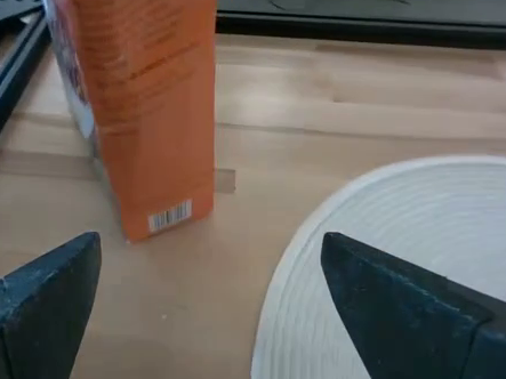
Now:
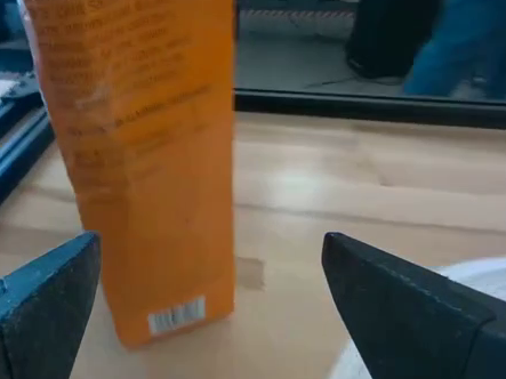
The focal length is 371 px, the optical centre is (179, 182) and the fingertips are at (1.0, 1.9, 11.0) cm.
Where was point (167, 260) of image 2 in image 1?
[162, 174]
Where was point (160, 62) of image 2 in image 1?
[162, 28]
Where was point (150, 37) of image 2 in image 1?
[156, 11]
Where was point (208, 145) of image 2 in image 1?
[196, 87]
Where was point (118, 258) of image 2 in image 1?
[126, 175]
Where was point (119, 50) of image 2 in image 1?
[134, 25]
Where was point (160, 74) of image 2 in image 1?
[162, 37]
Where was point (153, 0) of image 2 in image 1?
out of view
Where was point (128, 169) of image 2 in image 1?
[140, 109]
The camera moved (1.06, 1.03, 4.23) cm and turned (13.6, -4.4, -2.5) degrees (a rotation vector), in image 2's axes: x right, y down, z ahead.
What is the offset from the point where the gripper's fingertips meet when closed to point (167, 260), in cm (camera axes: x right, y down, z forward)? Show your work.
Same point in image 1: (162, 174)
Lens distortion: small
Corrected for the turn = (162, 174) rotated by (-13.6, 4.4, 2.5) degrees = (189, 263)
Shift in x = 189 - 167 = 22 px
Pixels from centre = 189 - 179 = 10 px
Depth = (focal length * move right - pixels from centre * move ahead) / shift = (371 * 1.06 - 10 * 4.23) / 22 = (393.26 - 42.3) / 22 = 350.96 / 22 = 16.0 cm
Right of the camera = (x - centre x) * depth / focal length = (167 - 179) * 16.0 / 371 = -0.5 cm
Down from the camera = (y - centre y) * depth / focal length = (260 - 182) * 16.0 / 371 = 3.4 cm
From the fingertips = (right, down, depth) - fingertips = (-0.5, 3.4, 16.0) - (1.0, 1.9, 11.0) = (-1.5, 1.5, 5.0) cm
Between the fingers? no
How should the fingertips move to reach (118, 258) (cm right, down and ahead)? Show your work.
Same point in image 1: (126, 175)
Lens distortion: small
Corrected for the turn = (126, 175) rotated by (-13.6, 4.4, 2.5) degrees = (152, 262)
Shift in x = 152 - 118 = 34 px
Pixels from centre = 152 - 179 = -27 px
Depth = (focal length * move right - pixels from centre * move ahead) / shift = (371 * 1.06 - (-27) * 4.23) / 34 = (393.26 - (-114.21)) / 34 = 507.47 / 34 = 14.9 cm
Right of the camera = (x - centre x) * depth / focal length = (118 - 179) * 14.9 / 371 = -2.4 cm
Down from the camera = (y - centre y) * depth / focal length = (258 - 182) * 14.9 / 371 = 3.1 cm
From the fingertips = (right, down, depth) - fingertips = (-2.4, 3.1, 14.9) - (1.0, 1.9, 11.0) = (-3.4, 1.2, 3.9) cm
Between the fingers? no
